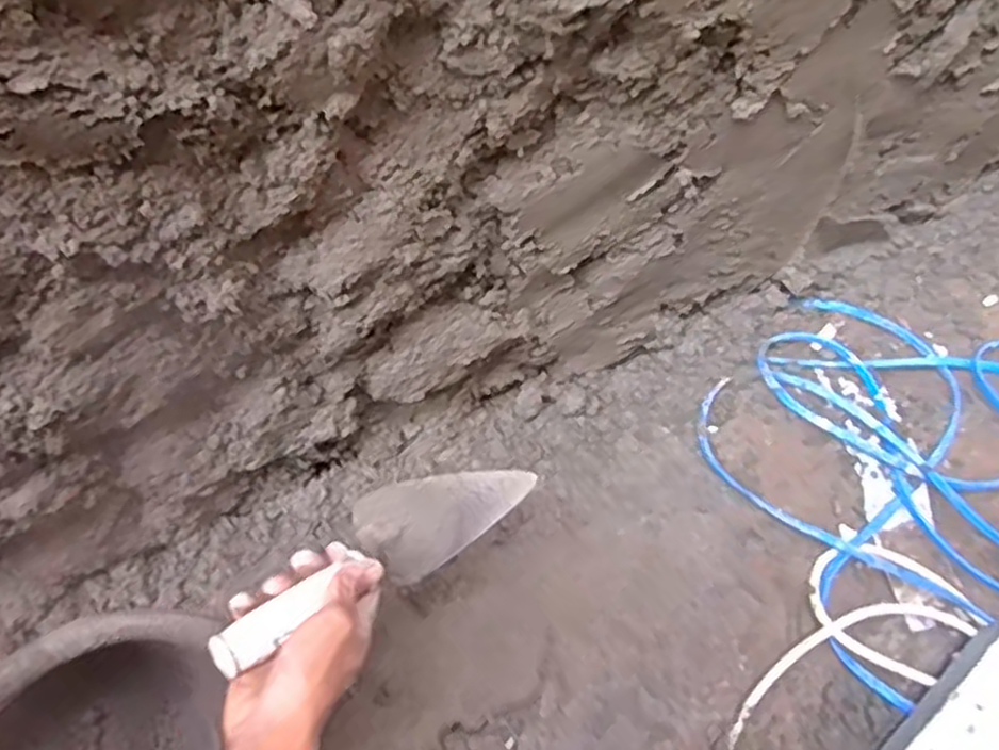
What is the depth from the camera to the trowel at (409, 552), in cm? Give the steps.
Edges: (207, 647), (536, 473)
Physical size parallel to the image plane ≈ 27.2 cm
Size in pixels = √((536 − 207)² + (647 − 473)²) = 372 px
Focal length ≈ 790 px
Distance = focal length × physical size ÷ size in pixels = 790 × 27.2 ÷ 372 = 57.8 cm
